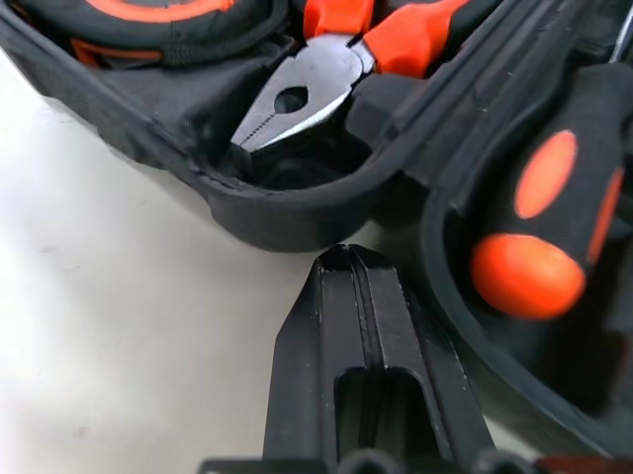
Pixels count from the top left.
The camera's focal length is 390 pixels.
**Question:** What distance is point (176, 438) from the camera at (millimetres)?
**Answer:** 81 millimetres

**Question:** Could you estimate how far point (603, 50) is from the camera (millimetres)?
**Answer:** 108 millimetres

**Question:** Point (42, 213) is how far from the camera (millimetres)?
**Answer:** 103 millimetres

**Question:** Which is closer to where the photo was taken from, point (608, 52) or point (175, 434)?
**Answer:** point (175, 434)

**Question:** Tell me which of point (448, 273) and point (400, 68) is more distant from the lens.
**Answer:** point (400, 68)

